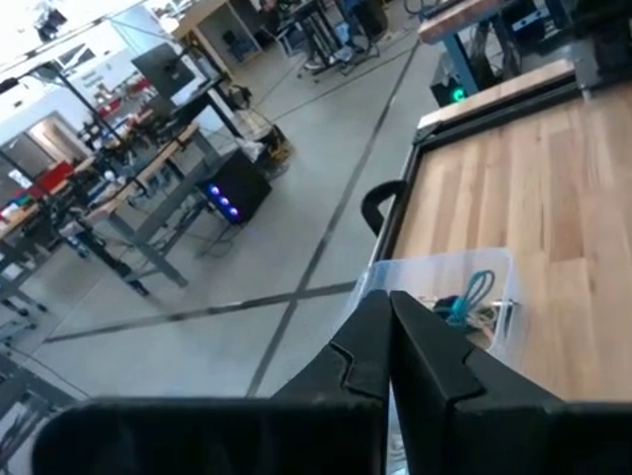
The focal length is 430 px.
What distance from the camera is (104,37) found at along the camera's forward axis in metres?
4.77

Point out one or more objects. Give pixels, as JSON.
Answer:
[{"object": "clear bin", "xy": [459, 288]}]

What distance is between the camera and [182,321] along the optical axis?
311.7cm

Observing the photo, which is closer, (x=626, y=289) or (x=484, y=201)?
(x=626, y=289)

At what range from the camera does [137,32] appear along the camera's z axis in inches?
196.13

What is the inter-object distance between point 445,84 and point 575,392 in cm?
203.4

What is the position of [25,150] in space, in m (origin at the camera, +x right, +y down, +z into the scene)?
(-2.608, -0.784, 4.112)

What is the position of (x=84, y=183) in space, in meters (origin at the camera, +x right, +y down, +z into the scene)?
(-1.890, -0.440, 3.695)

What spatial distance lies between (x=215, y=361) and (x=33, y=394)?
3.420 feet

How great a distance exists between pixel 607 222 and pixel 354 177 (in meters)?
2.82

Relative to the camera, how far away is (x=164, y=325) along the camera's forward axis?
3.24 meters

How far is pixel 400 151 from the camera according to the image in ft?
10.15

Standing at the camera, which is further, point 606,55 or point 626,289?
point 606,55

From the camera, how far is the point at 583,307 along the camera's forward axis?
41.4 centimetres

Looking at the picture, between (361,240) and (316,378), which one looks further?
(361,240)

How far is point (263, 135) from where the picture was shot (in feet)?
15.09

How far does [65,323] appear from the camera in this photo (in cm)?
457.9

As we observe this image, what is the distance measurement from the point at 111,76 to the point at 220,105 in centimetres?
116.7
